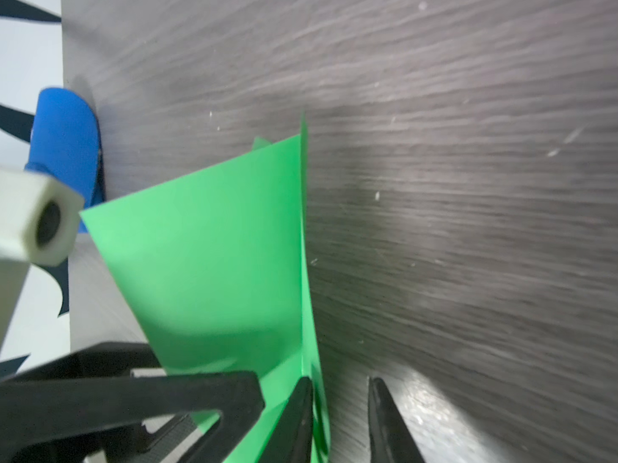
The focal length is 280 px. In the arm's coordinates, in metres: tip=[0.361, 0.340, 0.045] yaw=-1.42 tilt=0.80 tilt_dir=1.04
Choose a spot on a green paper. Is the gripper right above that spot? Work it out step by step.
Green paper: pixel (200, 243)
Going straight down, the gripper lands at: (377, 364)
Gap right in the image ≈ -0.048 m
Gap up in the image ≈ 0.046 m
Image right, in the arm's axes = (cos(yaw), sin(yaw)) = (cos(-1.42), sin(-1.42)) = (0.150, -0.989)
Image up, in the arm's axes = (-sin(yaw), cos(yaw)) = (0.989, 0.150)
Move = gap right × image right + gap up × image up = -0.048 × (0.150, -0.989) + 0.046 × (0.989, 0.150) = (0.038, 0.054) m
Target = tip + move = (0.361, 0.340) + (0.038, 0.054) = (0.399, 0.394) m
Distance to move = √(0.038² + 0.054²) = 0.066 m
Lined up (within 0.02 m)? 0.066 ≥ 0.02, so no
